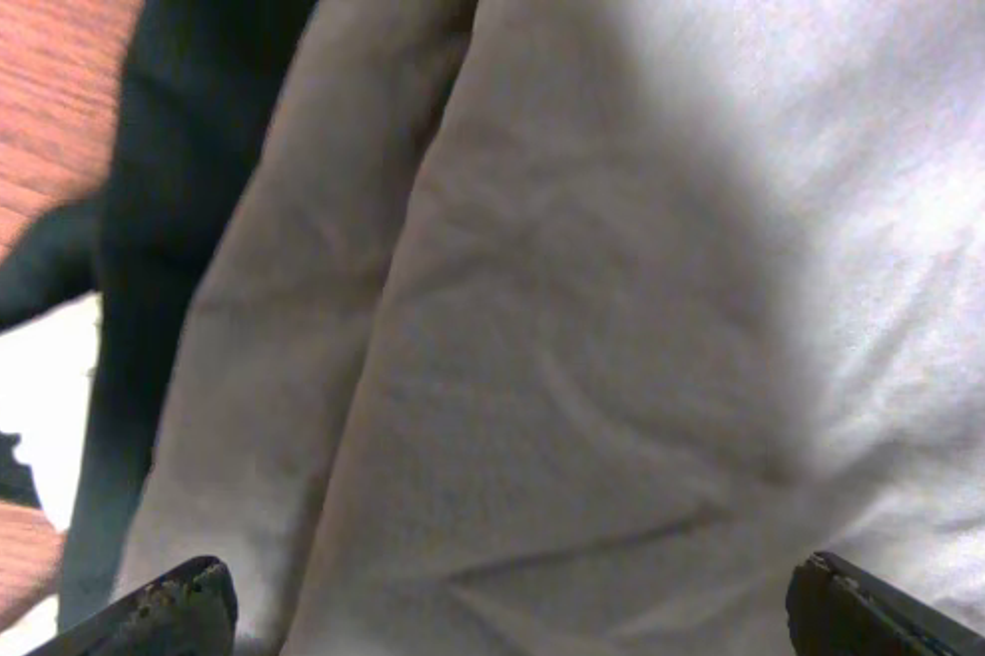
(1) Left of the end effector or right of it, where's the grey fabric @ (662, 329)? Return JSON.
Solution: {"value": "right"}
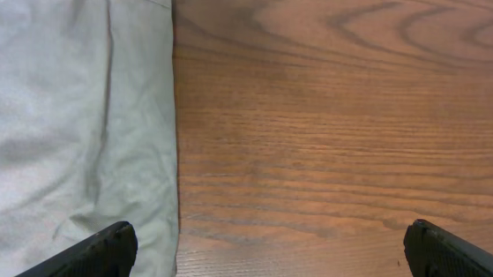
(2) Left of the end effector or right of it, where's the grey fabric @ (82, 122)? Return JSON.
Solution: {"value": "left"}
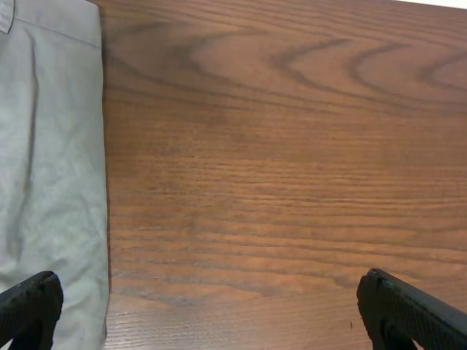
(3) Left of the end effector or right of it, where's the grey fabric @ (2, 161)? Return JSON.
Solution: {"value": "left"}
